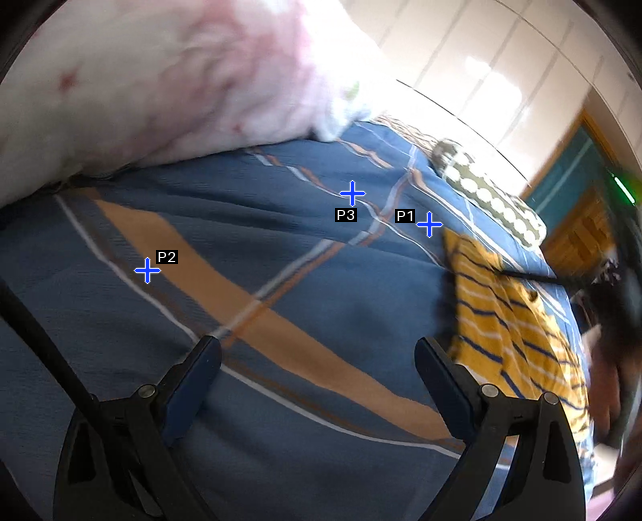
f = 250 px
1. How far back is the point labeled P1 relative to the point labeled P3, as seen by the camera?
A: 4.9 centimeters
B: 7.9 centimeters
A
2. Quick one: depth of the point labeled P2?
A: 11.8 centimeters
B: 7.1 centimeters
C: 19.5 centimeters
A
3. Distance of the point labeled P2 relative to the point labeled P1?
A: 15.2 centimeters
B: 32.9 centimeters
B
